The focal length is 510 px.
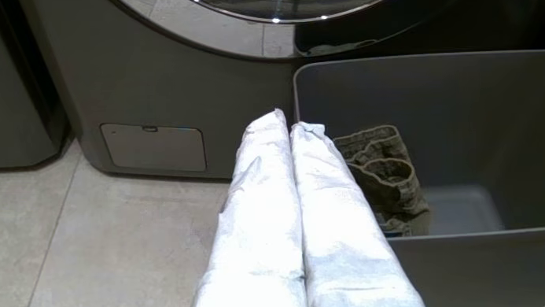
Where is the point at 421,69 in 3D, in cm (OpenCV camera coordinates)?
(18.9, -10.6, 66.3)

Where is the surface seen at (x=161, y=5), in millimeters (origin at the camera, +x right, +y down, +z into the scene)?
(-126, -167, 579)

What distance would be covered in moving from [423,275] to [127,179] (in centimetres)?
52.6

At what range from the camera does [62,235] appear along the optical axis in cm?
79.6

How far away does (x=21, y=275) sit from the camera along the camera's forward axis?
752 mm

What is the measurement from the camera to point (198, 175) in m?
0.844

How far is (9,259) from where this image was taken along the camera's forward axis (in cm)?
76.6

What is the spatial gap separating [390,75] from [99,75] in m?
0.385

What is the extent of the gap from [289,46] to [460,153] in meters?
0.340

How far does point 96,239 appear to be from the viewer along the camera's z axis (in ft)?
2.606

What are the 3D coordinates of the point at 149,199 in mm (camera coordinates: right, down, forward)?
(-206, 78, 847)

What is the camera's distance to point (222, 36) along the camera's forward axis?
611 mm

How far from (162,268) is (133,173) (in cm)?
19.3

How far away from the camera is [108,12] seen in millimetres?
604

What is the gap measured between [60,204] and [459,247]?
2.052 feet

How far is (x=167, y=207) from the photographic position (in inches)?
33.04

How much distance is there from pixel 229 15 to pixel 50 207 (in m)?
0.470

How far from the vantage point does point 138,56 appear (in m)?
0.655
